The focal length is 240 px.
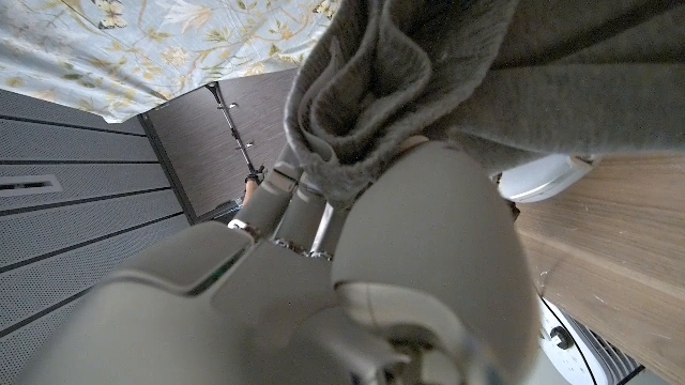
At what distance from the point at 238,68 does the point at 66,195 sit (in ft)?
3.57

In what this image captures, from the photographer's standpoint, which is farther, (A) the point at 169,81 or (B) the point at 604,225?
(A) the point at 169,81

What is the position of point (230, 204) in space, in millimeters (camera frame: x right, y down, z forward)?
(-870, 27, 1780)

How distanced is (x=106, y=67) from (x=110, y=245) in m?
1.02

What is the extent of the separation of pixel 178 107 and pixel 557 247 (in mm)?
2211

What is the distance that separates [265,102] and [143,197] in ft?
3.22

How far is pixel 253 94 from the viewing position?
5.852ft

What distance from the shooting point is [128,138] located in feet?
5.10

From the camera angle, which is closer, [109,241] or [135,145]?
[109,241]

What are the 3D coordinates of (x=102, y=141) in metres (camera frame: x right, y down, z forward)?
(-1.433, -0.321, 1.393)

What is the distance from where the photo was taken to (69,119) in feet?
4.21

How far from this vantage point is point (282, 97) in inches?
70.51

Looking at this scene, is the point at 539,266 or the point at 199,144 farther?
the point at 199,144

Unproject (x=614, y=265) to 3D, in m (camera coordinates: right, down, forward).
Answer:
(0.276, 0.062, 0.245)

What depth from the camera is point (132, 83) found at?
0.65 meters

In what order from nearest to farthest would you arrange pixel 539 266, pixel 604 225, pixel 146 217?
1. pixel 604 225
2. pixel 539 266
3. pixel 146 217

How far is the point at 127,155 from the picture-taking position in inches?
58.73

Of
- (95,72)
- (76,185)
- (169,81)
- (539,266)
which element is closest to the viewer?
(539,266)

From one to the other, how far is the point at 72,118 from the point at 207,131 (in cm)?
66.1

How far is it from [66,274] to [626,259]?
1661mm

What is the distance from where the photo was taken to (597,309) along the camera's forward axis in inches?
11.26

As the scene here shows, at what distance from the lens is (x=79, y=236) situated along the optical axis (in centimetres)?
110.3

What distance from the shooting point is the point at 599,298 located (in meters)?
0.28
